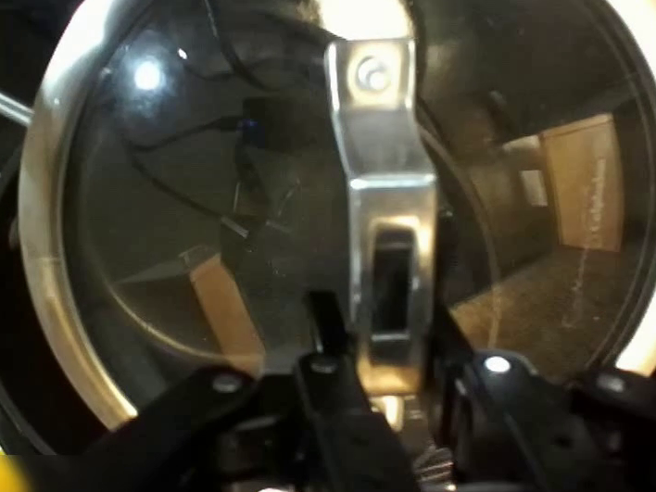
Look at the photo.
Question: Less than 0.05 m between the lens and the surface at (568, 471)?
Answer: no

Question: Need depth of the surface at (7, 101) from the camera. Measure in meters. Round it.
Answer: around 0.21 m

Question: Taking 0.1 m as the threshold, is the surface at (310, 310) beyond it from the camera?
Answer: yes

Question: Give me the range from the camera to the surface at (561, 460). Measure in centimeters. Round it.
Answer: around 10 cm

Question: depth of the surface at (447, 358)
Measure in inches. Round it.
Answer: around 6 in

